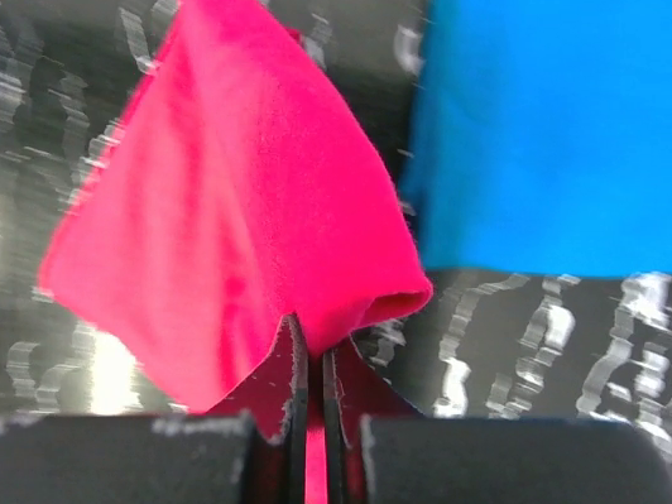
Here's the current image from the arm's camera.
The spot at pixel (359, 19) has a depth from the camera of 288 millimeters.
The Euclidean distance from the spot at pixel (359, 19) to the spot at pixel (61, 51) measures 177 millimeters.
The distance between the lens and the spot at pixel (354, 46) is 290 millimeters.
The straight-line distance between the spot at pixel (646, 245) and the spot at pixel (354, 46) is 215 millimeters.
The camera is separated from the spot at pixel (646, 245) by 307 millimeters.
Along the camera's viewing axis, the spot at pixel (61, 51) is 289 millimeters out.
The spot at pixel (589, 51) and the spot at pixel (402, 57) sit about 105 millimeters from each other.
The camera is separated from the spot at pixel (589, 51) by 284 millimeters.
